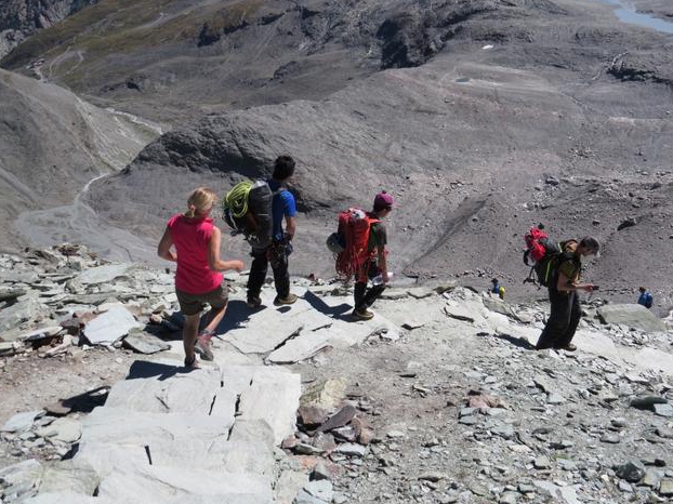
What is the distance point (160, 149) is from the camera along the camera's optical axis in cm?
2352

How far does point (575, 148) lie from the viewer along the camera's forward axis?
23511 mm

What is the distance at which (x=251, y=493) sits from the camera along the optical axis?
4134 mm

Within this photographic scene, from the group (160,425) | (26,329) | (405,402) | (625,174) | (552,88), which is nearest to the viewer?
(160,425)

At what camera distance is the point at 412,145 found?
23.8 meters

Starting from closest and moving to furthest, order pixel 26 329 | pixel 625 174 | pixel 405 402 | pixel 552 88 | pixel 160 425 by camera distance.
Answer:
1. pixel 160 425
2. pixel 405 402
3. pixel 26 329
4. pixel 625 174
5. pixel 552 88

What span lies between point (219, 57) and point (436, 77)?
38.0m

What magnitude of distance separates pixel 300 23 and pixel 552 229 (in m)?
48.0

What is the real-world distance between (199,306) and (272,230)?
1.85 m

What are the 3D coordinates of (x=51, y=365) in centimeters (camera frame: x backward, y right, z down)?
(-658, -284, 113)

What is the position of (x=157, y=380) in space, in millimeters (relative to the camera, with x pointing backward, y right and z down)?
(-5844, -1581, 1132)

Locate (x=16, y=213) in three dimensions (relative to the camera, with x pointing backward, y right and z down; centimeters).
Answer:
(-2270, -1098, -132)

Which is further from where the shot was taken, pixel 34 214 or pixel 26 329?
pixel 34 214

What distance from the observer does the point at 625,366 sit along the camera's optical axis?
9.12m

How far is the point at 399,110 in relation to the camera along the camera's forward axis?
83.7 ft

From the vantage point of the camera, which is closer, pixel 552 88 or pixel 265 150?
pixel 265 150

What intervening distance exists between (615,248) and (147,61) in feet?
190

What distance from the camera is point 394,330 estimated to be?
827 centimetres

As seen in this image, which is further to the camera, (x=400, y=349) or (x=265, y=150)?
(x=265, y=150)

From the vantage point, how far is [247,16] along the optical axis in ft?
217

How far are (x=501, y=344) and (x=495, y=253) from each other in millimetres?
10207

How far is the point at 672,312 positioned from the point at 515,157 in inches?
378

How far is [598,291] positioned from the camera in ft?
51.8
